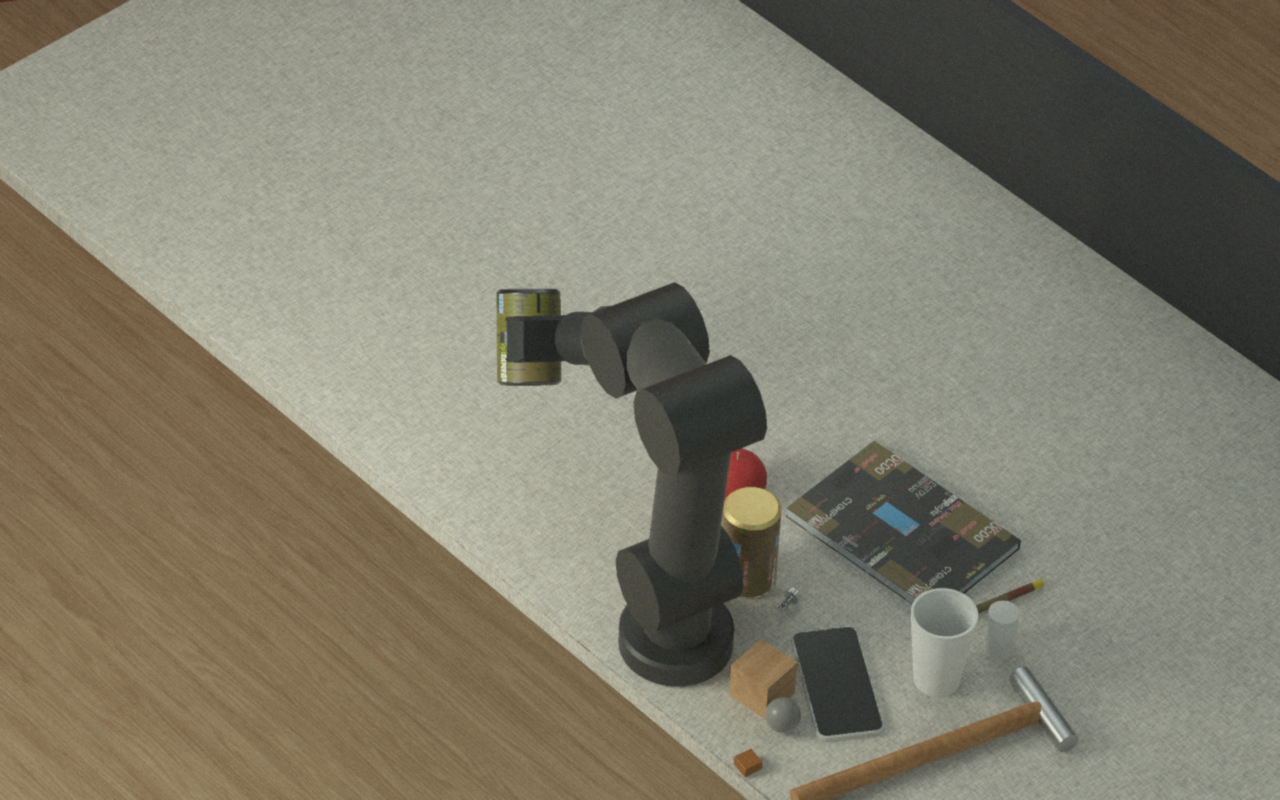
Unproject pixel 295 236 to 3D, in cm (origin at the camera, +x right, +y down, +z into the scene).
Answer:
(-42.4, -20.1, 551.2)

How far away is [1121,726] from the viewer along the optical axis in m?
4.996

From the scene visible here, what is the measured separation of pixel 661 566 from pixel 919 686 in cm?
33.6

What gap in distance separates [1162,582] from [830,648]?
15.90 inches

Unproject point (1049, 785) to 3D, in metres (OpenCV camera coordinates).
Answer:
(0.451, 0.424, 4.933)

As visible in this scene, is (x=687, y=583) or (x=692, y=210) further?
(x=692, y=210)

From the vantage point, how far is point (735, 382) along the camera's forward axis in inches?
186.43

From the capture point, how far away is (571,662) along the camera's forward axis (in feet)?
20.484

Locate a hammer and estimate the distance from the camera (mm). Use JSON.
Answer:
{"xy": [953, 742], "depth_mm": 4942}

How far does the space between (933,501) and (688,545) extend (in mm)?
443

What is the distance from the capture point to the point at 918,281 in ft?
18.006

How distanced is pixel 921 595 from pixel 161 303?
106.1 cm

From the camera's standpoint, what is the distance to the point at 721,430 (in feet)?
15.498

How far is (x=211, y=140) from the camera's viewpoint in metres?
5.630

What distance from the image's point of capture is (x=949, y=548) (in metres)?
5.157

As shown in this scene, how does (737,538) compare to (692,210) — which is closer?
(737,538)

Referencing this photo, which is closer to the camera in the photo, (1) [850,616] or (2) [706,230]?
(1) [850,616]

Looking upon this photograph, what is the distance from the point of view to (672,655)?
16.415 feet

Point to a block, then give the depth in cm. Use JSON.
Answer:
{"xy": [762, 677], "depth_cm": 496.1}
